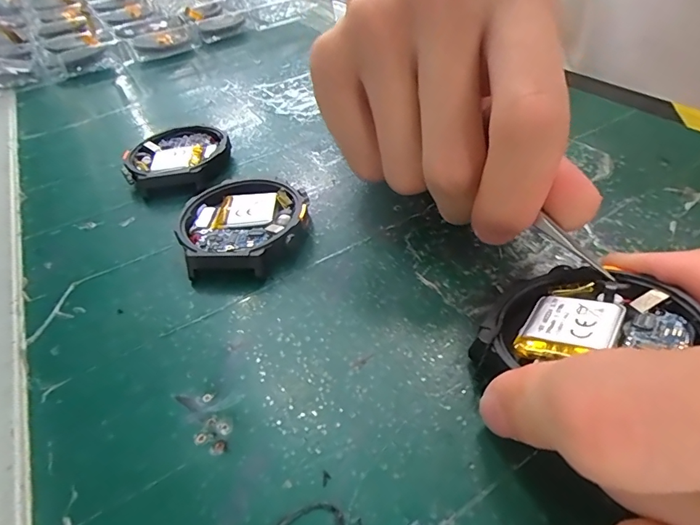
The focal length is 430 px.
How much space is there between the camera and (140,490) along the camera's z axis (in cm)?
10.3

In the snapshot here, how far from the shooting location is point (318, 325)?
135 mm

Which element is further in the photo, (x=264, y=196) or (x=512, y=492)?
(x=264, y=196)

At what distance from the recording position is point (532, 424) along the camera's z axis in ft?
0.268

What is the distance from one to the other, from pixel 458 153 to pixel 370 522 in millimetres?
97

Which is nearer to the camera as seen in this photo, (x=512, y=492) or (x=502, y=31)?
(x=512, y=492)

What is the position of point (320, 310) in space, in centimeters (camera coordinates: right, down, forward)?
(-1.0, 1.6, 14.0)

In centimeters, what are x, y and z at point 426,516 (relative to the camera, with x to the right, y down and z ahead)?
(1.7, 5.6, 9.4)

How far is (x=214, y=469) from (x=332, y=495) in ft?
0.097

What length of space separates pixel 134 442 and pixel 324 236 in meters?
0.091

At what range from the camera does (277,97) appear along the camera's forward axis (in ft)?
0.888

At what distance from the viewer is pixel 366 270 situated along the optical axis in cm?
15.2

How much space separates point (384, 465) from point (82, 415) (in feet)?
0.275

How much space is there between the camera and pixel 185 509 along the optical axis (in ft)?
0.326

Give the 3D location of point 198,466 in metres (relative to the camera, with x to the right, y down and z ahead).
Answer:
(-0.037, 0.050, 0.106)

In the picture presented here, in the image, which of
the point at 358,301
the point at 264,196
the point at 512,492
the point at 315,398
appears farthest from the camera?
the point at 264,196

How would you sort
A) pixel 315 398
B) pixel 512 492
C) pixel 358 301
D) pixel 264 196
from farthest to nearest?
pixel 264 196 → pixel 358 301 → pixel 315 398 → pixel 512 492

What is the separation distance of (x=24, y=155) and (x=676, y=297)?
0.301 meters

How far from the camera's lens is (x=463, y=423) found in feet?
0.356

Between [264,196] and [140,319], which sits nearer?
[140,319]

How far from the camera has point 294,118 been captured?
247 millimetres

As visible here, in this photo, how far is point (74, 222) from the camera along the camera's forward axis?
188mm

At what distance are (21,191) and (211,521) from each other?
0.196 metres
